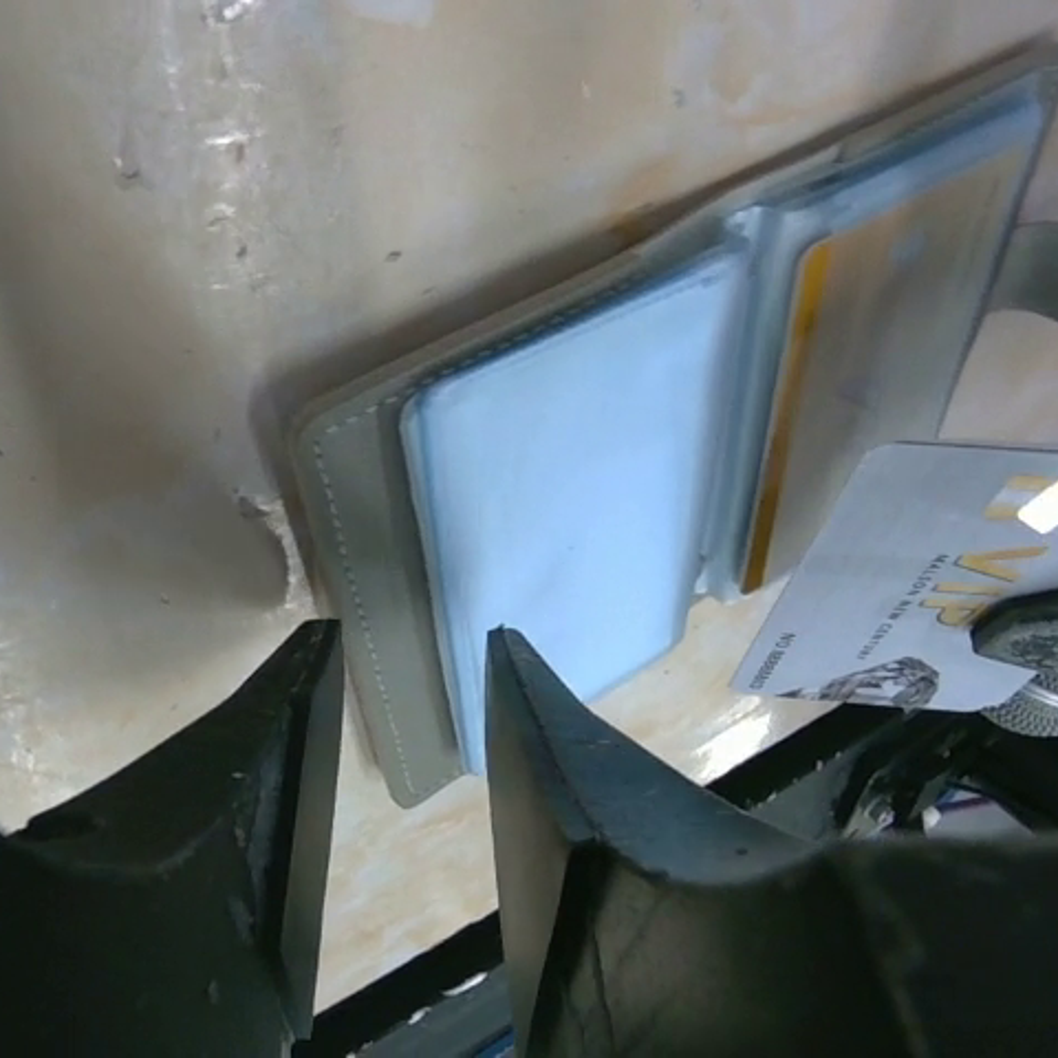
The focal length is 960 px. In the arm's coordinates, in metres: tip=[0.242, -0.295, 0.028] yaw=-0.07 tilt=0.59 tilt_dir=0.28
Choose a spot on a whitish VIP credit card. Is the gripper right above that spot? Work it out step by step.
Whitish VIP credit card: pixel (970, 527)
Where the gripper would land: (379, 621)
Error right in the image ≈ 0.084 m
Error up in the image ≈ 0.014 m
Image right, in the arm's axes = (cos(yaw), sin(yaw)) = (cos(-0.07), sin(-0.07)) = (0.998, -0.070)
Image up, in the arm's axes = (-sin(yaw), cos(yaw)) = (0.070, 0.998)
Move = error right · image right + error up · image up = 0.084 · (0.998, -0.070) + 0.014 · (0.070, 0.998) = (0.085, 0.008) m
Target = tip + move = (0.242, -0.295) + (0.085, 0.008) = (0.327, -0.287) m
Distance to move = √(0.085² + 0.008²) = 0.085 m
Lined up (within 0.02 m)? 0.085 ≥ 0.02, so no
